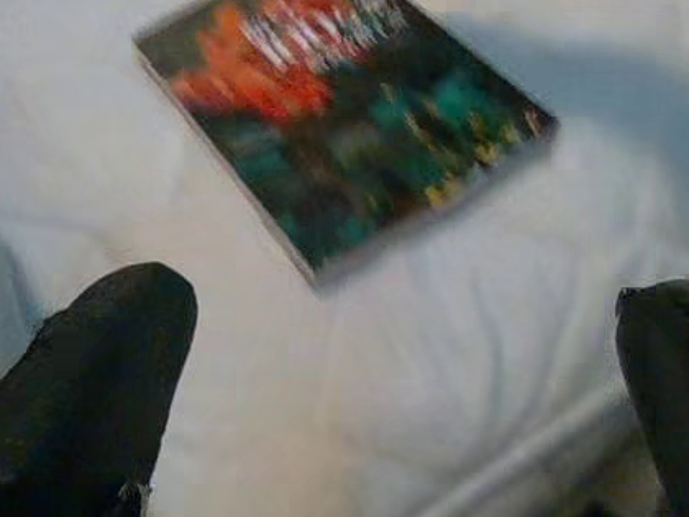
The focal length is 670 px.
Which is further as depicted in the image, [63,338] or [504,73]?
[504,73]

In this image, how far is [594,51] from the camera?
1.236 feet

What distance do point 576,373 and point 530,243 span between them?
65 millimetres

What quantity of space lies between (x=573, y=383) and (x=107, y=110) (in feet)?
0.939

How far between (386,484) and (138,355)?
217 millimetres

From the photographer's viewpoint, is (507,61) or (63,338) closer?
(63,338)

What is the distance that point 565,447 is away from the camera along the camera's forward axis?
310mm

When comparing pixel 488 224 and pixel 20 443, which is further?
pixel 488 224

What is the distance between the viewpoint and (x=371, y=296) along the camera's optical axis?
300 mm

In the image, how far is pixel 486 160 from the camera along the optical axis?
0.321 m

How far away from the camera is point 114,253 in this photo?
12.47 inches

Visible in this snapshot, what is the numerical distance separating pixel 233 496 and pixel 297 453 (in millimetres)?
29

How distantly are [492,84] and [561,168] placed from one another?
2.22 inches

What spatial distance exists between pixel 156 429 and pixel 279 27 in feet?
1.087

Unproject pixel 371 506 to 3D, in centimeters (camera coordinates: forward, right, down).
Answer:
(27.4, 1.1, 10.1)

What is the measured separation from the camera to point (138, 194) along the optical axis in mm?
338

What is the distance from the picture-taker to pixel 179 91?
36.4 cm

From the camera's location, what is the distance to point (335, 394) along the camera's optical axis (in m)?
0.278

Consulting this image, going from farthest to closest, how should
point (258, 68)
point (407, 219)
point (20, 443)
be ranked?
point (258, 68) > point (407, 219) > point (20, 443)

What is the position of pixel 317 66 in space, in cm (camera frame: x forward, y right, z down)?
(36.3, -1.5, -10.5)

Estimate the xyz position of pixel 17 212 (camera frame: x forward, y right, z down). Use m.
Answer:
(0.336, -0.165, -0.023)

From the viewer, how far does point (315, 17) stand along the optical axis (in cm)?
38.2

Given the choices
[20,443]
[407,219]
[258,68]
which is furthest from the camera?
[258,68]
